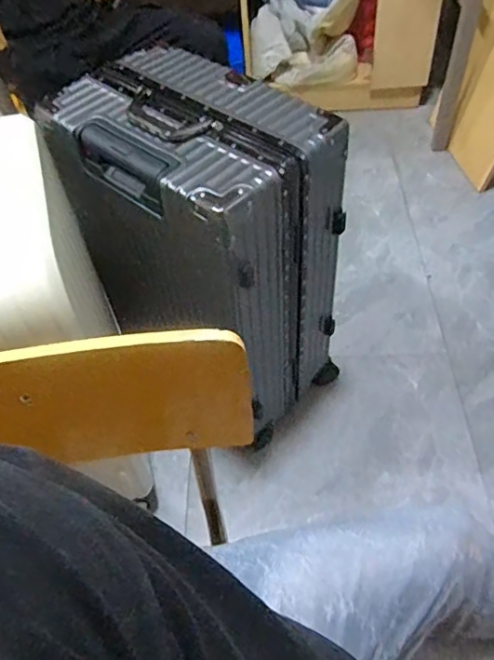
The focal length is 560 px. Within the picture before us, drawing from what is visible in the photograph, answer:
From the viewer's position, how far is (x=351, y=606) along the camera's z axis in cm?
53.5

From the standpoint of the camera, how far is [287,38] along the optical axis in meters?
1.739

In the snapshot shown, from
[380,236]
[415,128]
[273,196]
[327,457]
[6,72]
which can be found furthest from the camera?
[415,128]

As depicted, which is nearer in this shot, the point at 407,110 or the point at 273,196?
the point at 273,196

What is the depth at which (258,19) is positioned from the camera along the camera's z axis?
1.747 meters

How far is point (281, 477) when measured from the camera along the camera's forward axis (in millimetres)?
1100

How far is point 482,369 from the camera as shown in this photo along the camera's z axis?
120.1 cm

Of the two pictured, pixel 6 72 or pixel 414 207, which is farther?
pixel 414 207

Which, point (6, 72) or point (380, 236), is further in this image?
point (380, 236)

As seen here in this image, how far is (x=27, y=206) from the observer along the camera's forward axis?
0.662 metres

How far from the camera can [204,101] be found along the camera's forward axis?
81.6cm

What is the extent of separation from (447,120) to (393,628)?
4.842ft

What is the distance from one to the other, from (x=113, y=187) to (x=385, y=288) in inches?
31.33

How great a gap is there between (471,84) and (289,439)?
44.05 inches

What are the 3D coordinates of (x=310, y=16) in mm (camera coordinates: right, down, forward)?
(192, -951, 1704)

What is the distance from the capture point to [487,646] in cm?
86.7

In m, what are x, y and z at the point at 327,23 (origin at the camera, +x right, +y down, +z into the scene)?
(0.233, -0.890, 1.633)

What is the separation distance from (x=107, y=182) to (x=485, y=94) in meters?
1.168

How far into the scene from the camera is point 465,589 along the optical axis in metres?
0.620

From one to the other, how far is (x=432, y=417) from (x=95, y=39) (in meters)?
1.116

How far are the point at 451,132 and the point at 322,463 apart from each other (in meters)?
1.082

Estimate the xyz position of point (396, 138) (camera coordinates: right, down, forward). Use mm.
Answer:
(468, -599, 1747)

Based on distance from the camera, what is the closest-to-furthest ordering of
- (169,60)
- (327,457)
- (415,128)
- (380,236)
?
(169,60), (327,457), (380,236), (415,128)
